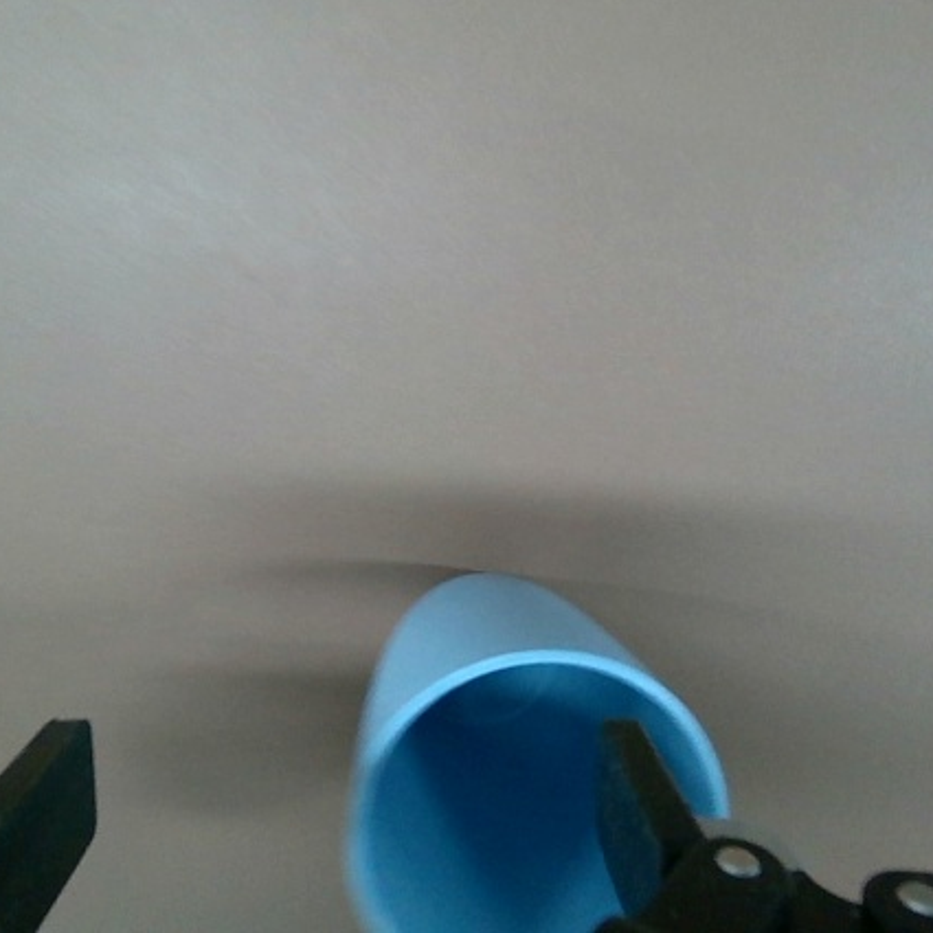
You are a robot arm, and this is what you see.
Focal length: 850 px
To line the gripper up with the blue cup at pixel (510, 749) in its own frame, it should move 4.5 centimetres right and 5.0 centimetres down.
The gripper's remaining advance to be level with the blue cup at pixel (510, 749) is 9.6 centimetres.
